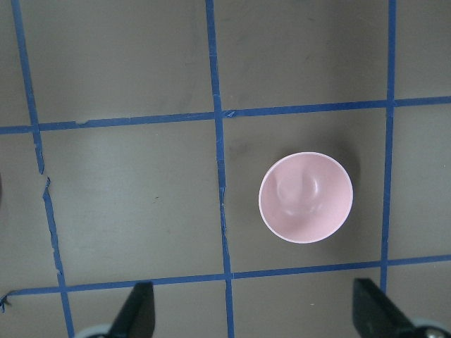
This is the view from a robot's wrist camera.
the bowl seen at (306, 195) left/right of gripper = Right.
the bowl seen at (306, 195) forward separation from fingertips along the tool axis = 30.4 cm.
